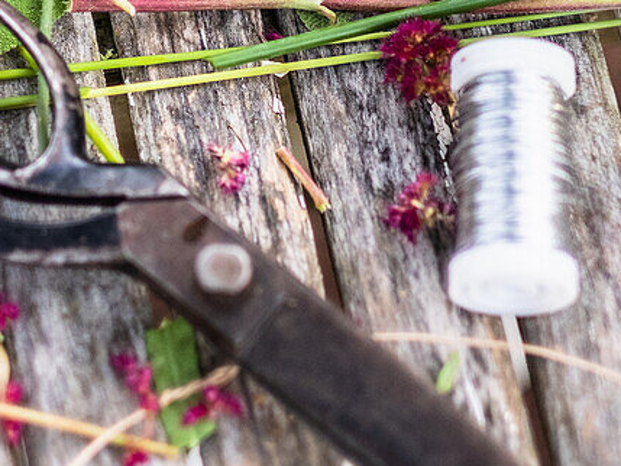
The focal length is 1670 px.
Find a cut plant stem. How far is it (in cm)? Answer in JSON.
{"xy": [462, 3], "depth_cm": 39.7}
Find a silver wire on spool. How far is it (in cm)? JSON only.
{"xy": [511, 178], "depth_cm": 36.9}
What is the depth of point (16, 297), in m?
0.380
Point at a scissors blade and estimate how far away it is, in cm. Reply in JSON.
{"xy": [397, 426], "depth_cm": 34.2}
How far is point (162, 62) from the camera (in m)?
0.402
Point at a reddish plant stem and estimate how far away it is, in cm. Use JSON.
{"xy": [397, 3], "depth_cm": 40.2}
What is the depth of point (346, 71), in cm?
40.6
